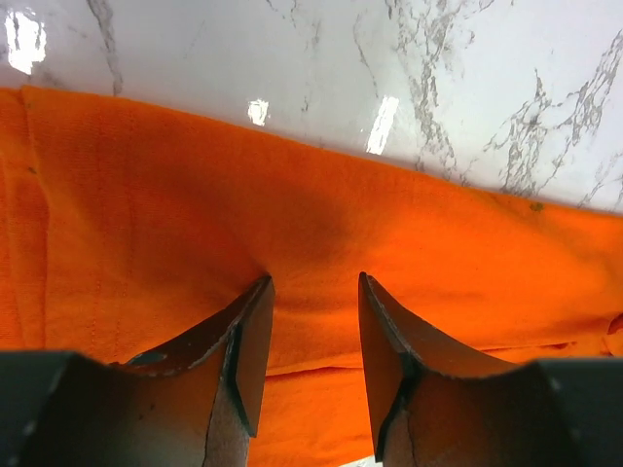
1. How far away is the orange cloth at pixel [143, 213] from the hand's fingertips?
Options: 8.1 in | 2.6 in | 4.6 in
2.6 in
